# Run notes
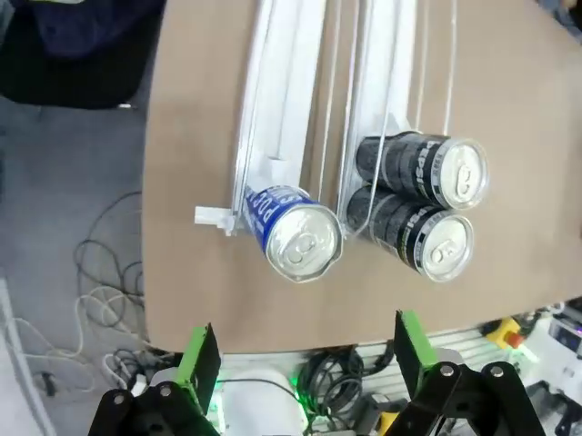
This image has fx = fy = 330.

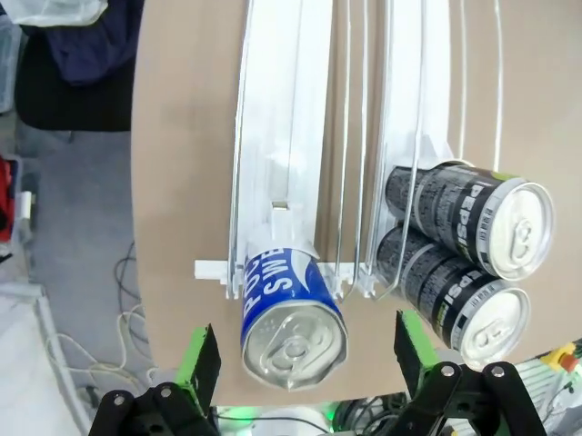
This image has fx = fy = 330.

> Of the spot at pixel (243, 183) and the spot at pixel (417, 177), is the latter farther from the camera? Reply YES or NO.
NO
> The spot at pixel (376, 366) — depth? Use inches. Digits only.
13.2
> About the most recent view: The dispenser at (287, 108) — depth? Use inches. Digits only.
9.9
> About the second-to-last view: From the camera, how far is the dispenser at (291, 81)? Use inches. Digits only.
12.2
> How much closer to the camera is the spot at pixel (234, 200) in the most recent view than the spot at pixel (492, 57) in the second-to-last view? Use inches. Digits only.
4.3
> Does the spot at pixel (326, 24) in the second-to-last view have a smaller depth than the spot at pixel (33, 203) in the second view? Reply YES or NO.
YES
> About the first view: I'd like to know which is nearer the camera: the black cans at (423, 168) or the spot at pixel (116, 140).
black cans at (423, 168)
